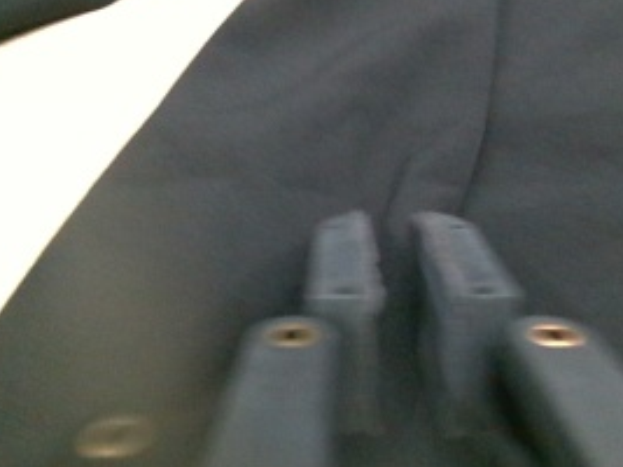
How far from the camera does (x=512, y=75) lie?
128 millimetres

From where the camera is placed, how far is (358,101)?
127 millimetres

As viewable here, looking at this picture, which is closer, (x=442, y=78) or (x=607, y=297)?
(x=607, y=297)

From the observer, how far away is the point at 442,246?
87mm

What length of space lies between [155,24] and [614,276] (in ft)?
0.51

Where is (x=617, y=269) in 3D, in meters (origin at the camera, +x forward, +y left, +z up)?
(0.091, -0.058, -0.007)

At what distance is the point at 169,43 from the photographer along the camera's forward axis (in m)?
0.17

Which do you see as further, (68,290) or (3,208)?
(3,208)

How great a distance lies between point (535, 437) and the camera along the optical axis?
5.9cm

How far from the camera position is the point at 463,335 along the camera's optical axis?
0.247 feet

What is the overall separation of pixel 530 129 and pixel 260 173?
0.07 m

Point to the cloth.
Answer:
[554, 120]

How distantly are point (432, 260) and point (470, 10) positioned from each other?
0.09 m

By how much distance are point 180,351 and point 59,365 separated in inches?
0.89

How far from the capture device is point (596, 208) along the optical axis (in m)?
0.10

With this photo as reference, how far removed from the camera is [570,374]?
61 mm

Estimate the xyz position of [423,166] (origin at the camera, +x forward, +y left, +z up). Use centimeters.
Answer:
(11.2, -2.5, 1.5)
